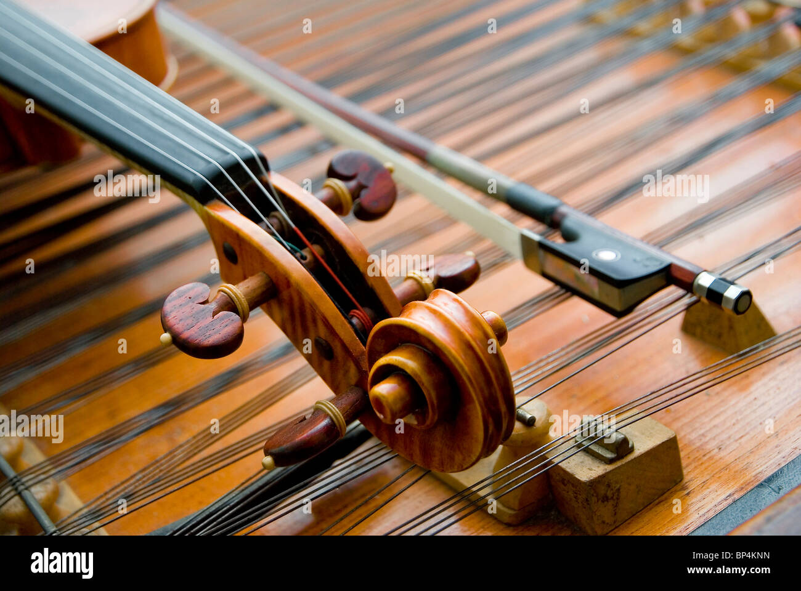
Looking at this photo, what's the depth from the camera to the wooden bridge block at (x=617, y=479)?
447 mm.
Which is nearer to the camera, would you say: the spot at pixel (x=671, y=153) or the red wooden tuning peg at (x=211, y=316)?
The red wooden tuning peg at (x=211, y=316).
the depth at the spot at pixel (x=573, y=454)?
449 mm.
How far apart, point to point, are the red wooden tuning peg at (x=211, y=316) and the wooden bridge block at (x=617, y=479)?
146 mm.
